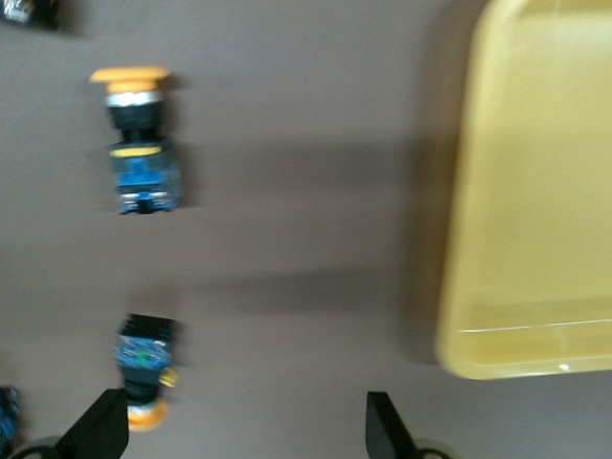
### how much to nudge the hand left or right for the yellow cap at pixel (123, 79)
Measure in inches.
2.7 inches to the left.

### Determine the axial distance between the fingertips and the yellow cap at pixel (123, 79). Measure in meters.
0.061 meters.

